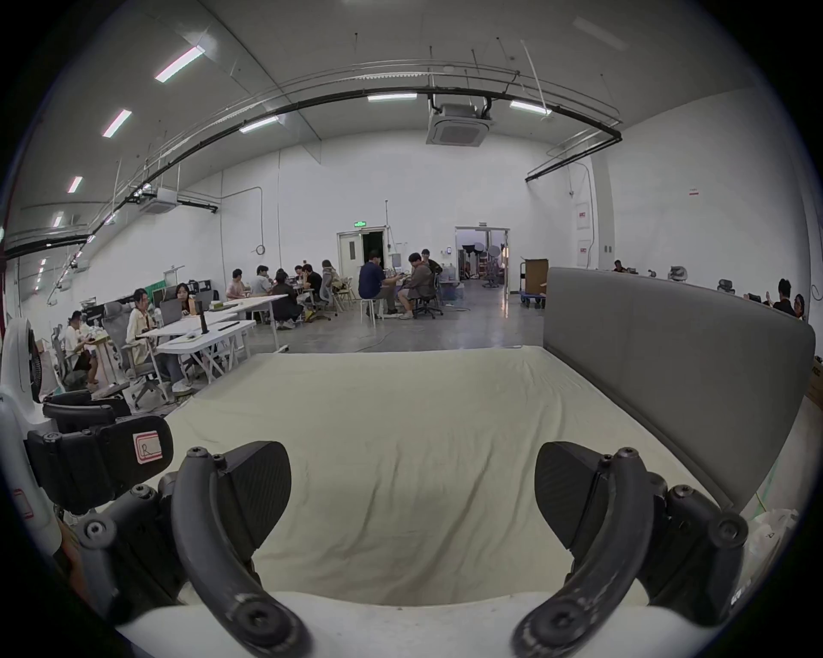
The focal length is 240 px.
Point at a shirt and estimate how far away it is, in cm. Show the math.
Location: (370, 284)
Edge pixels: (369, 298), (373, 262)
Size in pixels = √((373 - 369)² + (298 - 262)²) = 36 px
Physical size ≈ 62.0 cm
Depth = focal length · physical size / size in pixels = 240 · 62.0 / 36 = 413.3 cm
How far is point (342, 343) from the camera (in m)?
3.280
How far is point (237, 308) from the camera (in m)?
1.973
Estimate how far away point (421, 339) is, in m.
3.353
